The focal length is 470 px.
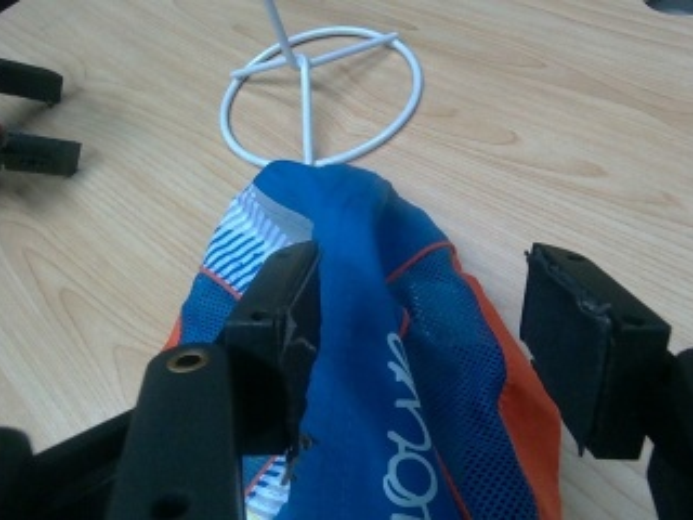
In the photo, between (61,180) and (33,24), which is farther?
(33,24)

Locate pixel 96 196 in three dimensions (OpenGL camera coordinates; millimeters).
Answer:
(-163, 42, -316)

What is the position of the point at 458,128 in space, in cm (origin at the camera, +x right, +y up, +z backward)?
(6.7, 7.8, -27.7)

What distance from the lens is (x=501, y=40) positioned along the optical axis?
0.310m

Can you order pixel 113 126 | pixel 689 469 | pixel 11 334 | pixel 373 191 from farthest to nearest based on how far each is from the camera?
pixel 113 126 > pixel 11 334 > pixel 373 191 > pixel 689 469

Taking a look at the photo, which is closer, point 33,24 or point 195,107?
point 195,107

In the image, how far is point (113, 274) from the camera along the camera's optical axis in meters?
0.278

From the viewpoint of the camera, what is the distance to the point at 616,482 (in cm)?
17.0

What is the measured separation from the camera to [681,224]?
0.708ft

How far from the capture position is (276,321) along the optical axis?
75mm

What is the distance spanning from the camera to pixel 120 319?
260 mm

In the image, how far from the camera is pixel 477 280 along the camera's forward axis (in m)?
0.224

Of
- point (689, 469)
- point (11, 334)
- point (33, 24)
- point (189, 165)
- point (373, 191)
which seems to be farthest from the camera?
point (33, 24)

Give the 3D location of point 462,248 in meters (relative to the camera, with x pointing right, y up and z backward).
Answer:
(0.059, 0.006, -0.236)

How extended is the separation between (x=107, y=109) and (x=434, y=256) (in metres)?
0.304

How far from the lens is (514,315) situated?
0.213 meters

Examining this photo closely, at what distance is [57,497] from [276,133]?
0.888 feet

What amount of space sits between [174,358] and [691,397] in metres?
0.074

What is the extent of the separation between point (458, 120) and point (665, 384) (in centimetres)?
23.7

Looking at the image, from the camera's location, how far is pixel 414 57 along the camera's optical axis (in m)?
0.315

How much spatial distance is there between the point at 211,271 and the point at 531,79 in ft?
0.738

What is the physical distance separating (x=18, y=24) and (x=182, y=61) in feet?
0.729

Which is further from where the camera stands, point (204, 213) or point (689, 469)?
point (204, 213)
